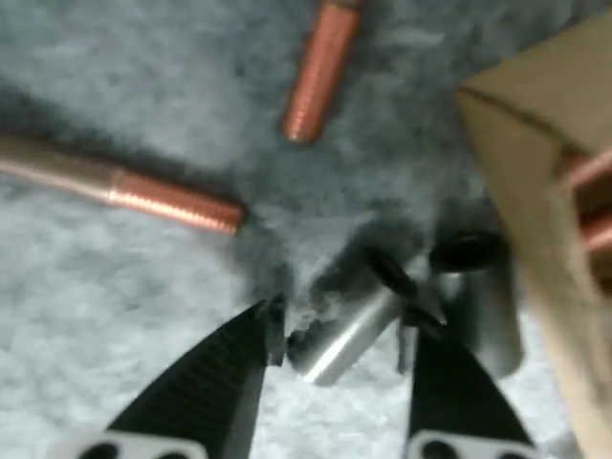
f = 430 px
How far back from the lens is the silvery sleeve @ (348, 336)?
The silvery sleeve @ (348, 336) sits about 99 millimeters away.

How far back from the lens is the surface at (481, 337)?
The surface at (481, 337) sits about 96 millimeters away.

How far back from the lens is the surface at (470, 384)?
The surface at (470, 384) sits about 83 millimeters away.

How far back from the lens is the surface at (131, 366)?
The surface at (131, 366) sits about 112 millimeters away.

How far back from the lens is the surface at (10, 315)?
The surface at (10, 315) sits about 108 millimeters away.

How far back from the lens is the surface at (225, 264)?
The surface at (225, 264) sits about 97 millimeters away.

